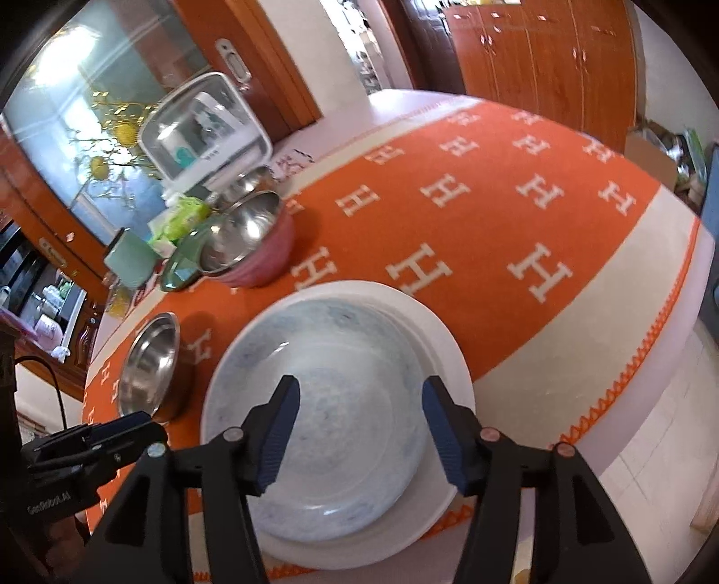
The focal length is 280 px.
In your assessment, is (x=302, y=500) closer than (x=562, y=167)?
Yes

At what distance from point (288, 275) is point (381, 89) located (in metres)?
3.311

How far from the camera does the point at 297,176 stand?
0.439 m

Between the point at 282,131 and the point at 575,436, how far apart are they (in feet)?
2.827

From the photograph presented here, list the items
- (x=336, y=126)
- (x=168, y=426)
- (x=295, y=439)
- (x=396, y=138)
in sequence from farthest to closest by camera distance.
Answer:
(x=336, y=126)
(x=396, y=138)
(x=168, y=426)
(x=295, y=439)

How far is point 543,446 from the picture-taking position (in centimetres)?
12.7

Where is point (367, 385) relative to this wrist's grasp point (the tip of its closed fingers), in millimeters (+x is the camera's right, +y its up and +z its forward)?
(4, -17, 57)

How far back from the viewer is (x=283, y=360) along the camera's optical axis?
22.3cm

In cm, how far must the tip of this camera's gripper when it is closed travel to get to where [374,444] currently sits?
6.3

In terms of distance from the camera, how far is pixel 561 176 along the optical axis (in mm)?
230

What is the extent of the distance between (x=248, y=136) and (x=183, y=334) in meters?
0.456

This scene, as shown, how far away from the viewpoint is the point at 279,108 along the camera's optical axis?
584mm

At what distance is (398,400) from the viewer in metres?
0.172

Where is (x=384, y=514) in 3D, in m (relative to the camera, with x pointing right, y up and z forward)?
(0.014, -0.120, 0.127)

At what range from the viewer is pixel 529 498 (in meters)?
0.114

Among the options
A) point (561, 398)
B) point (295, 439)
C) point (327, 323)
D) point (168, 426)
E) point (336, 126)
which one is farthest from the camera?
point (336, 126)

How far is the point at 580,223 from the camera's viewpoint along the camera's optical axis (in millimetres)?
193

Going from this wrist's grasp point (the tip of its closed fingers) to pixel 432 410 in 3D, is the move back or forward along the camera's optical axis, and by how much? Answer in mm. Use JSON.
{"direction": "back", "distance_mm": 29}

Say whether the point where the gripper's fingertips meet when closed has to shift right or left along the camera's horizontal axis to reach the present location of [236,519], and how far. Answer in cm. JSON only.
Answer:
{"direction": "left", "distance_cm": 2.9}

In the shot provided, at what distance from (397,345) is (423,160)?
0.921 feet

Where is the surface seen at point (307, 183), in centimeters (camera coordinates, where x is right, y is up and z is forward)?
(-8.6, 20.2, 40.5)

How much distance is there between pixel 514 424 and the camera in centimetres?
14.3

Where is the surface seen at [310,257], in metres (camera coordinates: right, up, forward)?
(-0.055, 0.058, 0.297)

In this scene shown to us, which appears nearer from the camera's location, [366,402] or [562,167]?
[366,402]

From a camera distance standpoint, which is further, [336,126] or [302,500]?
[336,126]

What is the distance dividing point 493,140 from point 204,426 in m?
0.494

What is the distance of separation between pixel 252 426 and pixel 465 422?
73 mm
